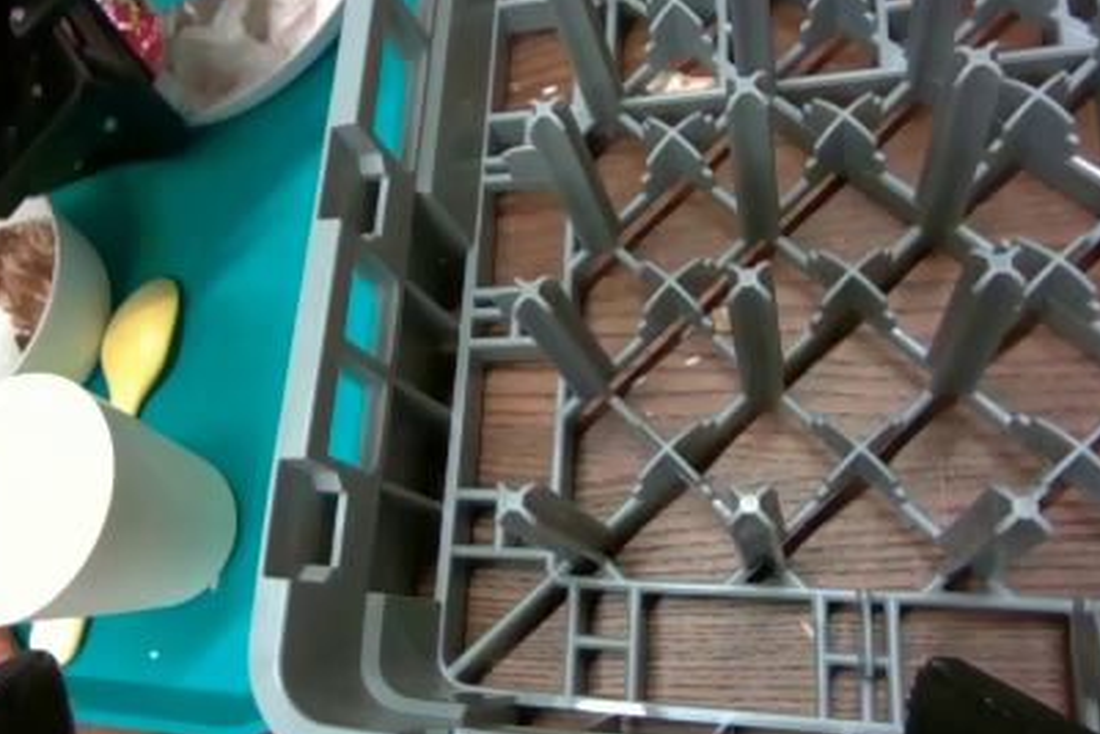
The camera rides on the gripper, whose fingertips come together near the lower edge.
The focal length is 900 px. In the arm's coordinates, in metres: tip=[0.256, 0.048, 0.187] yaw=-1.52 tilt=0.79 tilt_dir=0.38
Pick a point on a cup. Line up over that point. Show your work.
Cup: pixel (64, 531)
Going straight down, the gripper lands at: (683, 678)
Gap right in the image ~ -0.169 m
Gap up in the image ~ 0.039 m
Image right, in the arm's axes = (cos(yaw), sin(yaw)) = (cos(-1.52), sin(-1.52)) = (0.051, -0.999)
Image up, in the arm's axes = (-sin(yaw), cos(yaw)) = (0.999, 0.051)
Move = gap right * image right + gap up * image up = -0.169 * (0.051, -0.999) + 0.039 * (0.999, 0.051) = (0.030, 0.171) m
Goal = tip + move = (0.256, 0.048) + (0.030, 0.171) = (0.286, 0.219) m
Length of the move = sqrt(0.030**2 + 0.171**2) = 0.174 m
Already lined up (within 0.02 m)? 0.174 >= 0.02, so no
